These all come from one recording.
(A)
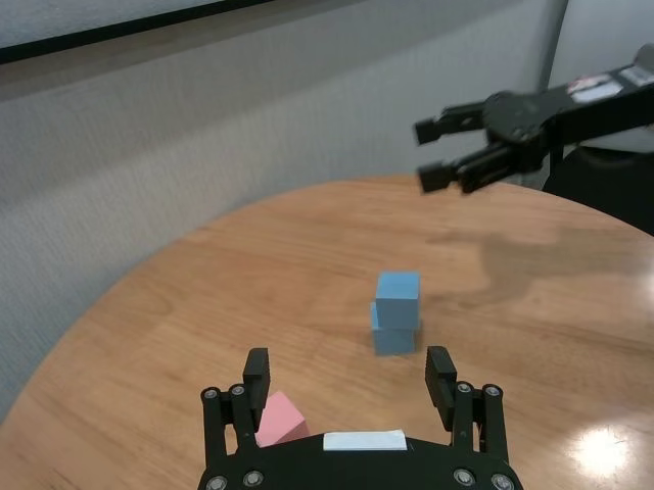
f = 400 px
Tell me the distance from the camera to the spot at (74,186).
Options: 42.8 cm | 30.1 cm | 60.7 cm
42.8 cm
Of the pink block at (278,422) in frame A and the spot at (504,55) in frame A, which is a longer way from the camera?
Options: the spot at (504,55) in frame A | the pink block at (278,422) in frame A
the spot at (504,55) in frame A
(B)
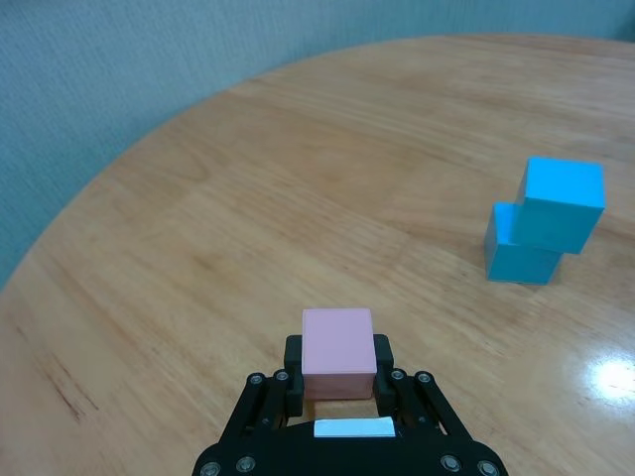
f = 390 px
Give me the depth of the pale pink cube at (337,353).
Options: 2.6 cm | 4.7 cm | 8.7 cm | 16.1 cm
16.1 cm
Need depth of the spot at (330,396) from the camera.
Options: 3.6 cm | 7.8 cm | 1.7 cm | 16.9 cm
16.9 cm
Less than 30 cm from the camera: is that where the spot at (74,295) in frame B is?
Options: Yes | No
Yes
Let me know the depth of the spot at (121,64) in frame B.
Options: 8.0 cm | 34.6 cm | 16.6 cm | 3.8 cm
34.6 cm
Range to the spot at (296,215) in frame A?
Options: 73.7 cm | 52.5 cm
52.5 cm
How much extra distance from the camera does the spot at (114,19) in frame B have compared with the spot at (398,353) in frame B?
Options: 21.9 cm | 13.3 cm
13.3 cm
